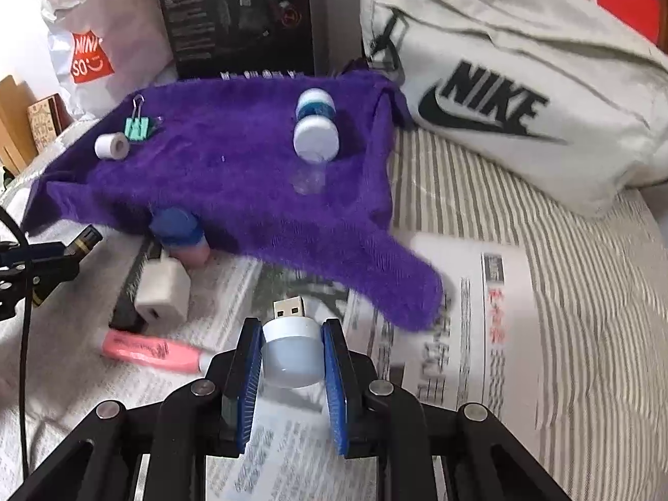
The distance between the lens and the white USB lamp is 10.8cm.
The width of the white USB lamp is 2.1cm.
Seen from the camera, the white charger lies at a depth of 15.8cm.
